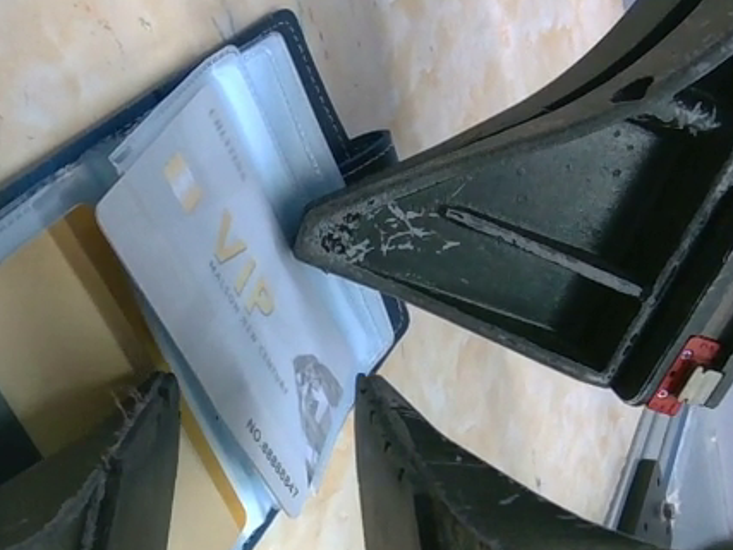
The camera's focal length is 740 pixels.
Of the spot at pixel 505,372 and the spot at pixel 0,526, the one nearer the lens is the spot at pixel 0,526.
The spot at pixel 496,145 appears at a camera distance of 172 millimeters.
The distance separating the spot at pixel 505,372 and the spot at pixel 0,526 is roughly 268 millimeters.
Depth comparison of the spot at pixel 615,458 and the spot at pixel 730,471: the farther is the spot at pixel 730,471.
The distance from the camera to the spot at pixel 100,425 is 108 millimeters.
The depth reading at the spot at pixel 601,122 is 166 millimeters.
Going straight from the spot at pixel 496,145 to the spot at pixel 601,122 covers 22 millimeters.
